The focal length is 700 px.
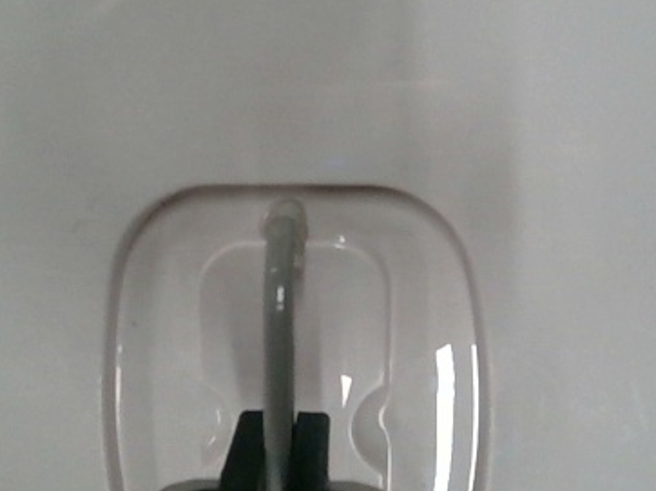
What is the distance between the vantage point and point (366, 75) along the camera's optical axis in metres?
0.16

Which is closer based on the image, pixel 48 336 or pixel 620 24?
pixel 620 24

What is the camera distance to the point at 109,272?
174 millimetres

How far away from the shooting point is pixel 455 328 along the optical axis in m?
0.17

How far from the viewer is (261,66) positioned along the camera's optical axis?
0.16 m

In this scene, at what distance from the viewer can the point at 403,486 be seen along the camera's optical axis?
0.18 m

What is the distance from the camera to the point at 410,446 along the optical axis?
177 millimetres

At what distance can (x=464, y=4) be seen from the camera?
0.16 m

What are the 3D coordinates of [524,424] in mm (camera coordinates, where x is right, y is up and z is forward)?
(48, -44, 173)

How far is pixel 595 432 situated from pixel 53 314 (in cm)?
13.7

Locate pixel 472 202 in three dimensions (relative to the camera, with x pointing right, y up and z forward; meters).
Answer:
(0.034, 0.010, 0.164)

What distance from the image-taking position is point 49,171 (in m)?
0.17

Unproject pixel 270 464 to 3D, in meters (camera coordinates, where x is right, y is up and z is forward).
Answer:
(-0.012, -0.045, 0.146)

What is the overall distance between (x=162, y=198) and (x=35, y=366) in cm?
5.5

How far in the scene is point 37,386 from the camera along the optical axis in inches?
7.09

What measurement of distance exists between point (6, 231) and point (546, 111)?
0.13 m

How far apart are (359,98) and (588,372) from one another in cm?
8.5

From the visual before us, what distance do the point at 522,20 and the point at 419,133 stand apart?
3.4 centimetres

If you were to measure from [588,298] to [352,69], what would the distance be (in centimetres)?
7.7
